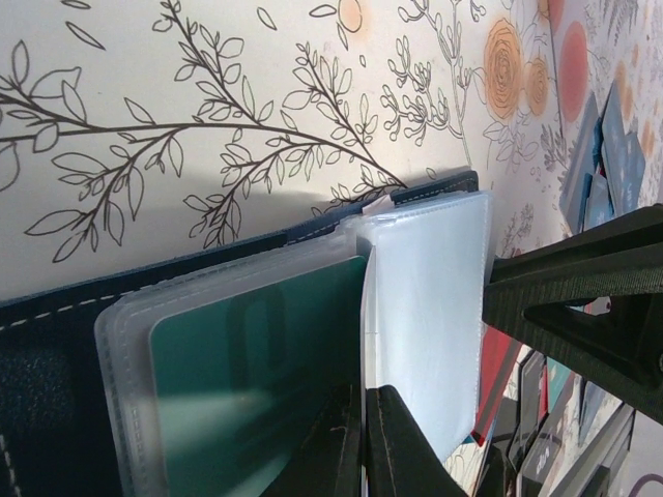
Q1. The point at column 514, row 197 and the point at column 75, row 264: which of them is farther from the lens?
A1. I think the point at column 514, row 197.

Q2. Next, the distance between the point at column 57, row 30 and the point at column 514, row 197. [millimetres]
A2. I get 186 millimeters.

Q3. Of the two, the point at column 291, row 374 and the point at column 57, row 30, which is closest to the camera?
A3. The point at column 57, row 30 is the nearer one.

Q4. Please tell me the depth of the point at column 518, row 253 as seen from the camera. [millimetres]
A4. 219 millimeters or so.

